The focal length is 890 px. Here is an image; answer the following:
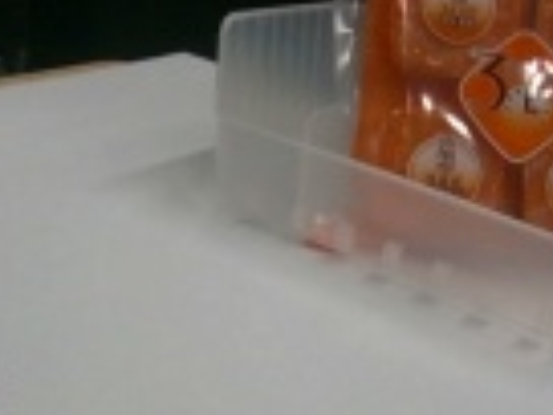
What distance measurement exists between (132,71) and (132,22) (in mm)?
899

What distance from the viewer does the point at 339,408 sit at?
0.312 meters

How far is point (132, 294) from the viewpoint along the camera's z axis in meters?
0.367

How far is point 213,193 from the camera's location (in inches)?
18.93

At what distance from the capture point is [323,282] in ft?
1.321

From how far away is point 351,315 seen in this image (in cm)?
37.7

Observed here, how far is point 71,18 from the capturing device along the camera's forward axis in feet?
5.278

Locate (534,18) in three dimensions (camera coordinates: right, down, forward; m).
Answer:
(0.118, -0.085, 0.412)

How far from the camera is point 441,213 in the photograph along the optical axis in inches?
14.88

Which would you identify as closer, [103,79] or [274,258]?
[274,258]

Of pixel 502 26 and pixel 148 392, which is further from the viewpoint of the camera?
pixel 502 26

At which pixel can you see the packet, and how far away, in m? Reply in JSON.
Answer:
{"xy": [506, 54], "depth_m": 0.415}

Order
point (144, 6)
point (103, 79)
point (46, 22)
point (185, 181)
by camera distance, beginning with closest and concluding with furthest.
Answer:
point (185, 181) < point (103, 79) < point (144, 6) < point (46, 22)

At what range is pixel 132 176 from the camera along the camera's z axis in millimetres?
484

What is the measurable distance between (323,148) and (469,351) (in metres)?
0.127

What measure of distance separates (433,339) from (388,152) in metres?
0.103

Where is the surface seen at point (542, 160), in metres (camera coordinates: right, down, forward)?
(0.122, -0.021, 0.408)

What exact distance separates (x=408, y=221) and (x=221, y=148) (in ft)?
0.341
